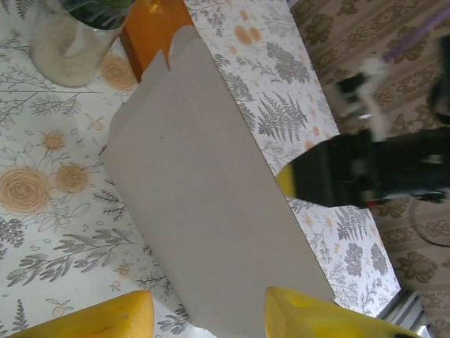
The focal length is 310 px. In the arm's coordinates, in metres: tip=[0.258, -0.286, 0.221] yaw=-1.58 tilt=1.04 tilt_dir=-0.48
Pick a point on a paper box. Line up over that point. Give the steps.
Paper box: pixel (184, 162)
Spot straight below the gripper: (52, 321)
Gap right in the picture ≈ 0.039 m
Gap up in the picture ≈ 0.098 m
Picture right, in the arm's axes = (cos(yaw), sin(yaw)) = (cos(-1.58), sin(-1.58)) = (-0.009, -1.000)
Picture up, in the arm's axes = (-sin(yaw), cos(yaw)) = (1.000, -0.009)
Move = gap right × picture right + gap up × picture up = 0.039 × (-0.009, -1.000) + 0.098 × (1.000, -0.009) = (0.098, -0.040) m
New position = tip + move = (0.258, -0.286) + (0.098, -0.040) = (0.356, -0.326) m
Distance to move = √(0.098² + (-0.040)²) = 0.106 m
Lined up already (within 0.02 m)? 0.106 ≥ 0.02, so no
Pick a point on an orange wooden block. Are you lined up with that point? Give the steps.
Orange wooden block: pixel (152, 24)
Spot straight below the gripper: (52, 321)
Gap right in the picture ≈ 0.046 m
Gap up in the picture ≈ 0.342 m
Picture right, in the arm's axes = (cos(yaw), sin(yaw)) = (cos(-1.58), sin(-1.58)) = (-0.009, -1.000)
Picture up, in the arm's axes = (-sin(yaw), cos(yaw)) = (1.000, -0.009)
Move = gap right × picture right + gap up × picture up = 0.046 × (-0.009, -1.000) + 0.342 × (1.000, -0.009) = (0.342, -0.049) m
New position = tip + move = (0.258, -0.286) + (0.342, -0.049) = (0.600, -0.335) m
Distance to move = √(0.342² + (-0.049)²) = 0.345 m
Lined up (within 0.02 m)? 0.345 ≥ 0.02, so no
